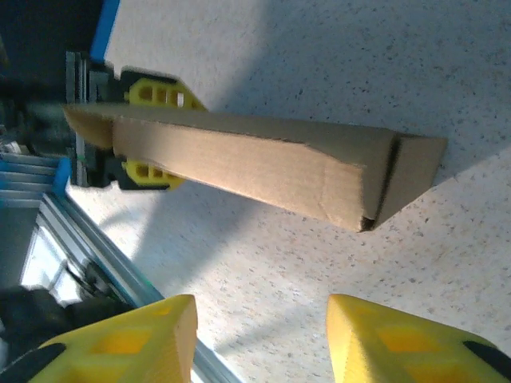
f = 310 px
### Operator question: is the box near (348, 175) to the gripper's left in this view?
no

### To center the gripper's aim on the box near (348, 175), which vertical direction in the camera picture?
up

### how much further forward from fingertips to the box near (348, 175)
(in mm)
roughly 41 mm

